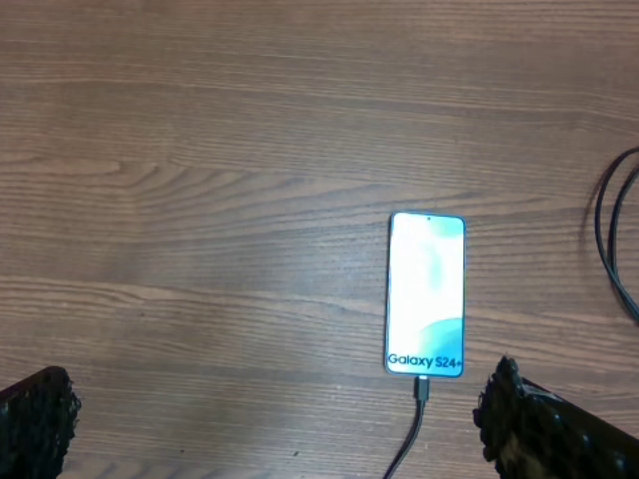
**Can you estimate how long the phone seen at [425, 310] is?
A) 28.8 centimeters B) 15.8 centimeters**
B

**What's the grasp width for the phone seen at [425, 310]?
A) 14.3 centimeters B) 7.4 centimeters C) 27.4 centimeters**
B

